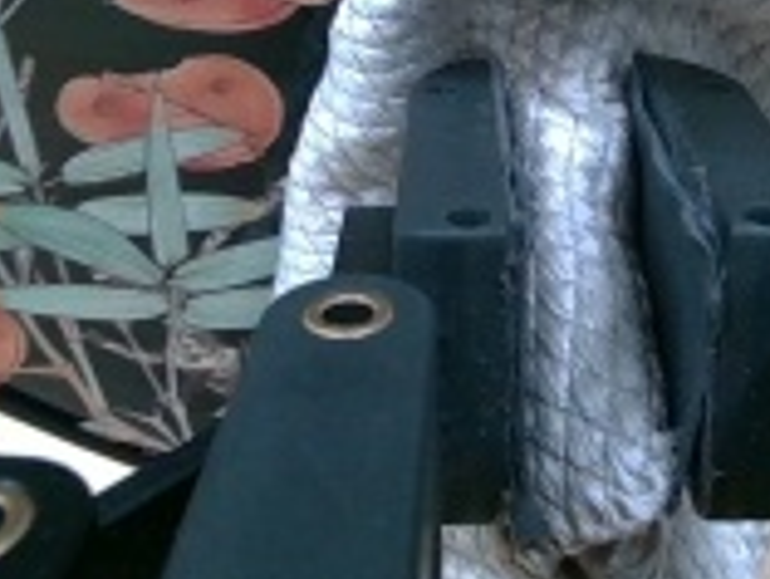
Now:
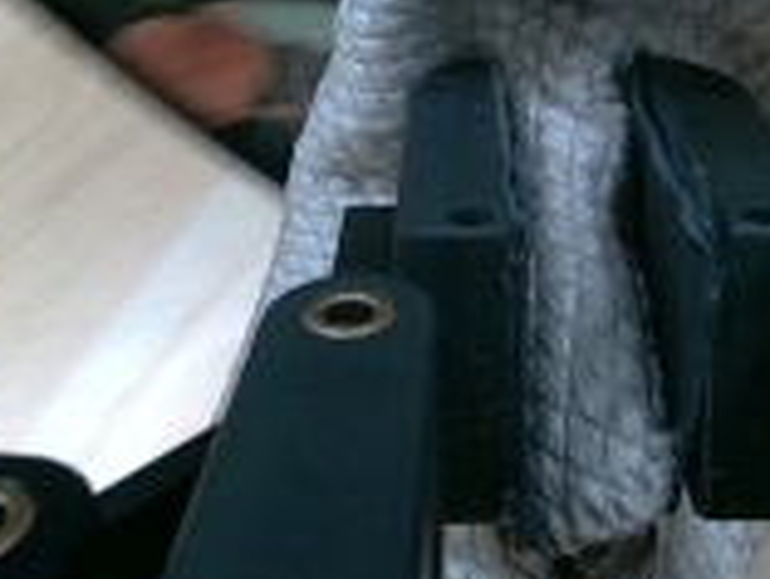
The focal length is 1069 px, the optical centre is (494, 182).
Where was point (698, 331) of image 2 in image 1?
on the gripper
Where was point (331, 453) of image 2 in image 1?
on the gripper
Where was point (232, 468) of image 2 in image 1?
on the gripper
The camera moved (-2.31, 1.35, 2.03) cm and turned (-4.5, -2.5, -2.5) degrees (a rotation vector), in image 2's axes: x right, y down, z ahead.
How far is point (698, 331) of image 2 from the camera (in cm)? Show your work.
Match in image 1: it moves with the camera, so can't triangulate
Estimated depth ≈ 8.0 cm
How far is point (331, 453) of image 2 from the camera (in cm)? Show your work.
Match in image 1: it moves with the camera, so can't triangulate
Estimated depth ≈ 6.0 cm
